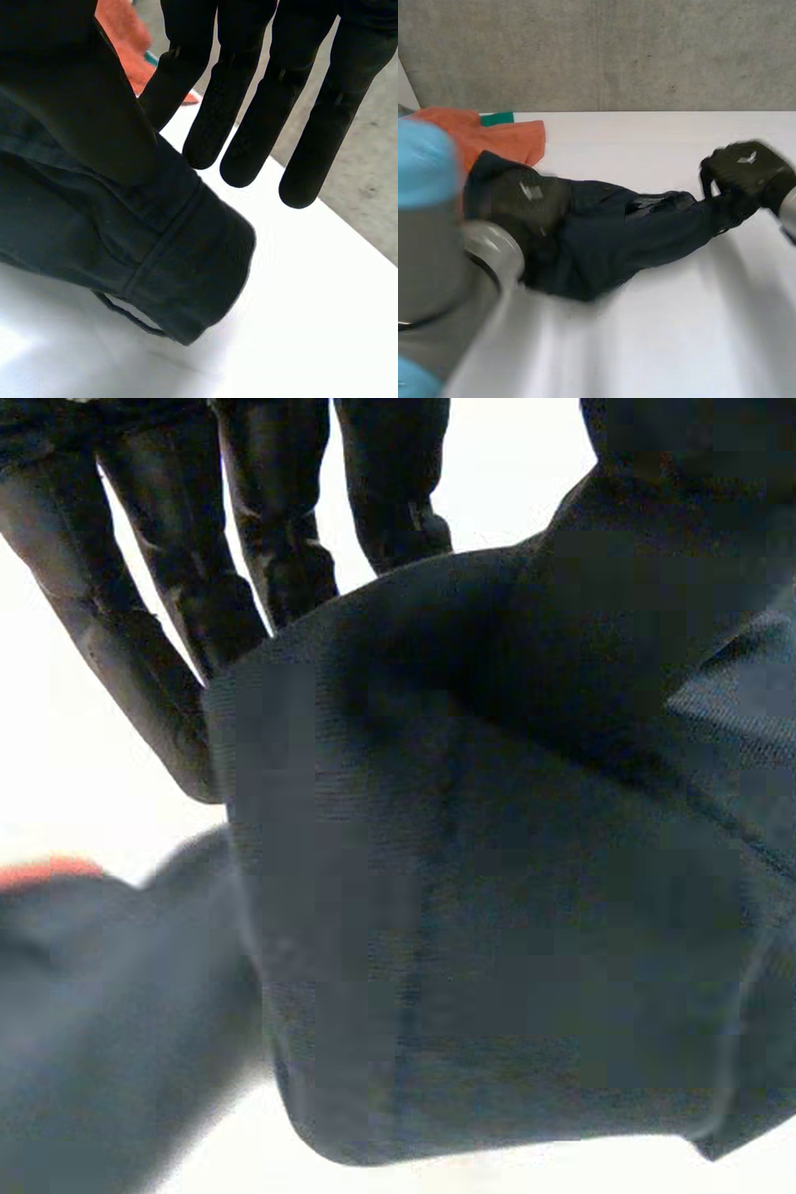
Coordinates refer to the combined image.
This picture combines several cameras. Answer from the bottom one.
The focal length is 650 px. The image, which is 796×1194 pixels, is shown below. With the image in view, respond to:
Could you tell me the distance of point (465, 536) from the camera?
27.89 inches

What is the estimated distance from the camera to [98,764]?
0.61 m

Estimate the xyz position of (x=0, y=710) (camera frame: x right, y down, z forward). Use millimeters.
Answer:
(-398, -86, 632)

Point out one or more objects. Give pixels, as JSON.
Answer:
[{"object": "garment", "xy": [534, 946]}]

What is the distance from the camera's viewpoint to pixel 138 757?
1.911ft

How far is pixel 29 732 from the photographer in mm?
652

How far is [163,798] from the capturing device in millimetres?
492

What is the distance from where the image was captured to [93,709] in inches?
26.87

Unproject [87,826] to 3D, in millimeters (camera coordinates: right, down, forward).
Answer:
(-248, 25, 508)

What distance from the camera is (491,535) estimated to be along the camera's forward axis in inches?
26.82

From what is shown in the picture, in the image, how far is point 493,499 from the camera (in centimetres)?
75.1
